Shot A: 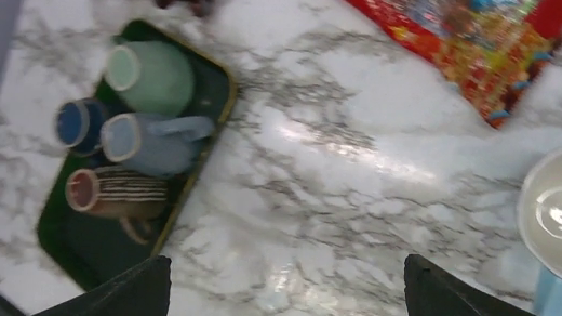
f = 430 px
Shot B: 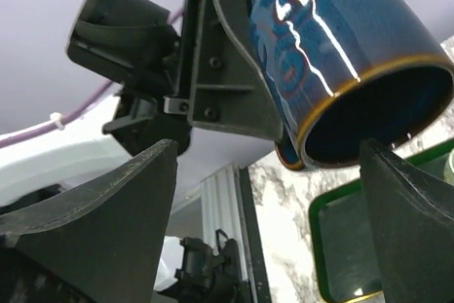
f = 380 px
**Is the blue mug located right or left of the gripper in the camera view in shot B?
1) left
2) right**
2

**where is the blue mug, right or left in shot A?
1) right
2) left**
2

